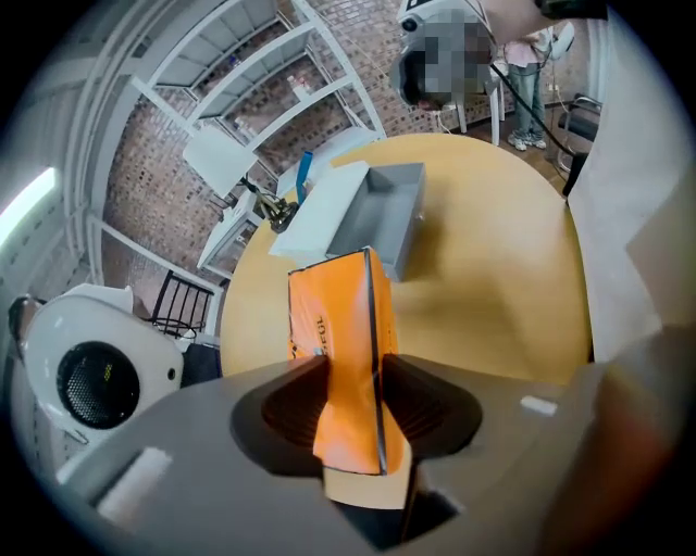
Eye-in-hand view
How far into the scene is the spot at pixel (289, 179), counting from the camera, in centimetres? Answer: It's about 114.8 centimetres away.
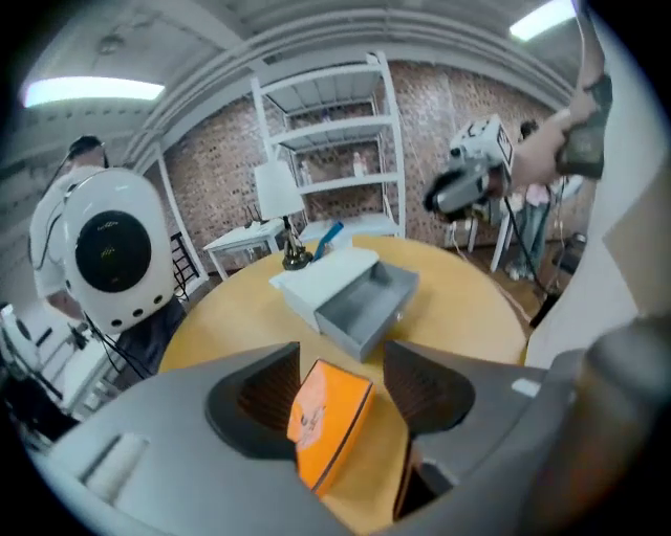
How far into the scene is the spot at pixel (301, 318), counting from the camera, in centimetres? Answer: It's about 36.2 centimetres away.
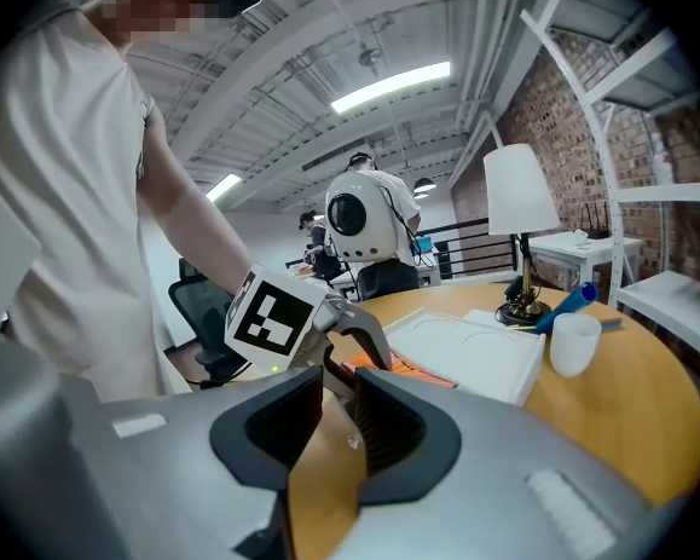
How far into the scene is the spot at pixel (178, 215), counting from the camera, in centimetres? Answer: It's about 19.1 centimetres away.
